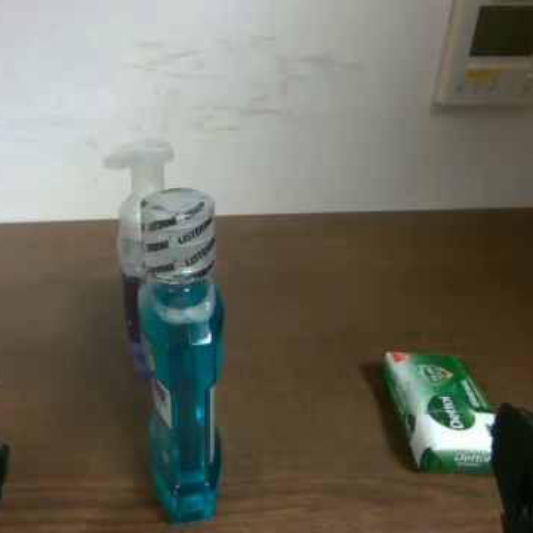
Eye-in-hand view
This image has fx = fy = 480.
sideways alignment to the green soap packet (centimetres; count right as positive) = 13.4
the teal mouthwash bottle seen at (179, 295) side-to-side offset relative to the gripper (centimetres; use signs: + is right) = -1.9
forward gap from fingertips along the approach axis to the green soap packet (centimetres) = 15.5
the teal mouthwash bottle seen at (179, 295) camera depth (centimetres) = 20.4
